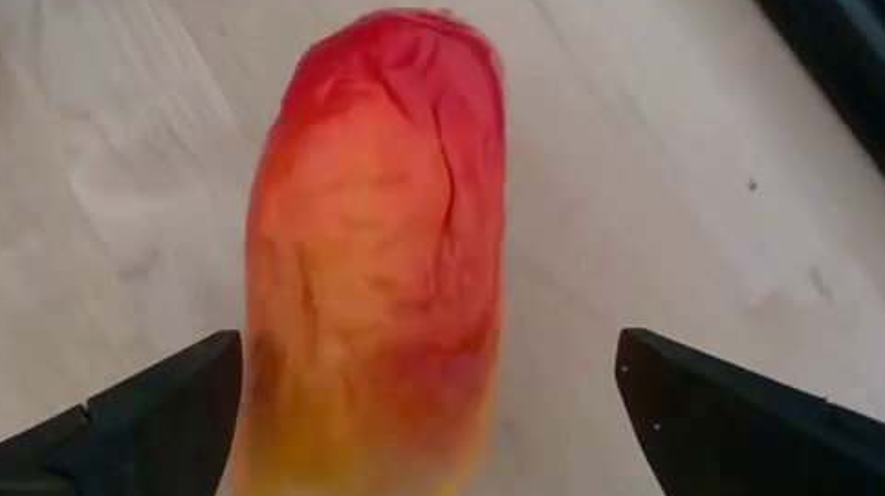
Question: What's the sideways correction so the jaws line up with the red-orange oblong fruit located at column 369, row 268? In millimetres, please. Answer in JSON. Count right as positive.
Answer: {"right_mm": -11}

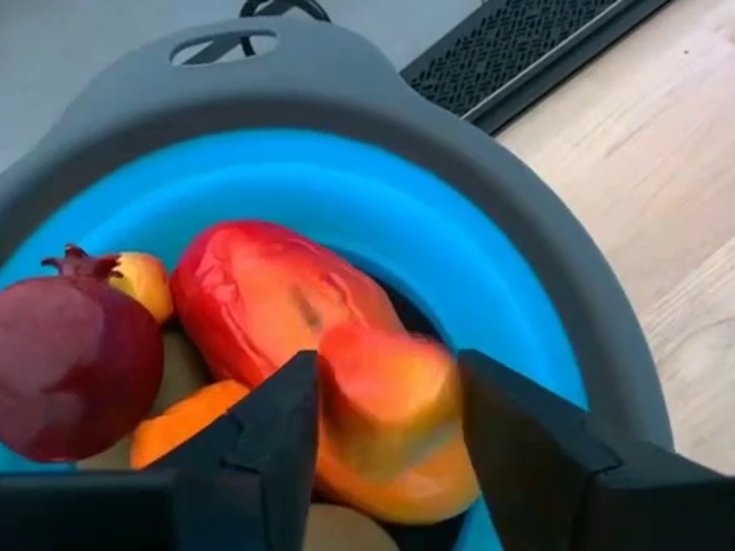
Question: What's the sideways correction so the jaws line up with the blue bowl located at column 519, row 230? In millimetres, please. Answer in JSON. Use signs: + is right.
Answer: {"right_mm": 35}

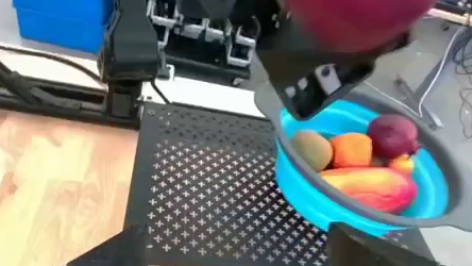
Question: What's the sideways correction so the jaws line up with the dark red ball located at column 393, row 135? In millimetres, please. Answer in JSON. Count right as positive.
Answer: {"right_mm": 184}

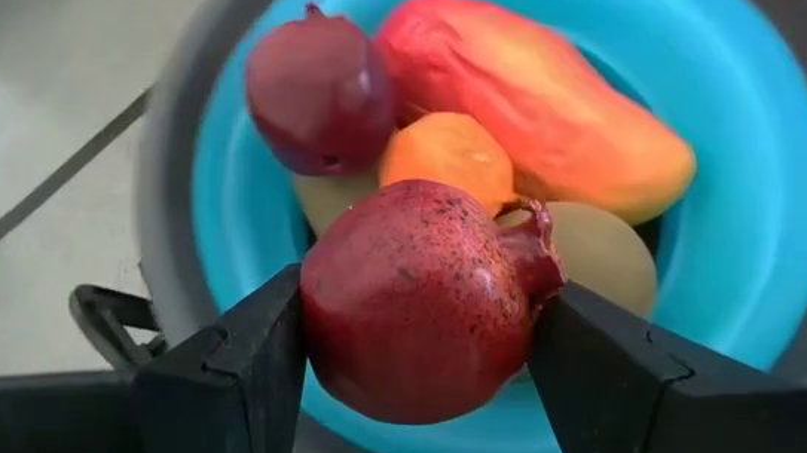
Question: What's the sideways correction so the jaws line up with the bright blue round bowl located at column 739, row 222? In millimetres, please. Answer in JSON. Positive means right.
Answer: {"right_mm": 94}

